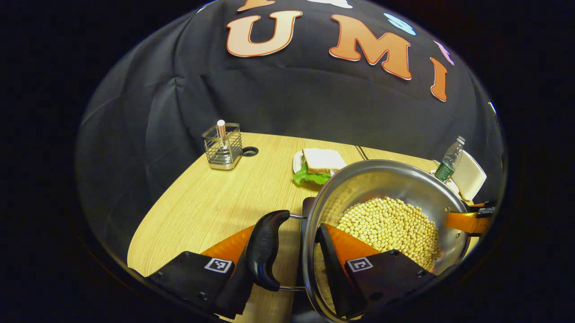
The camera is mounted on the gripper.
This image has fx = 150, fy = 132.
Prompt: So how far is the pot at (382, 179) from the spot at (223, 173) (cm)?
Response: 40.7 centimetres

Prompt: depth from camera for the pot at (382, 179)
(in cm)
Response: 20.1 centimetres

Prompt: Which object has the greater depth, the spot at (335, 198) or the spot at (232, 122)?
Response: the spot at (232, 122)

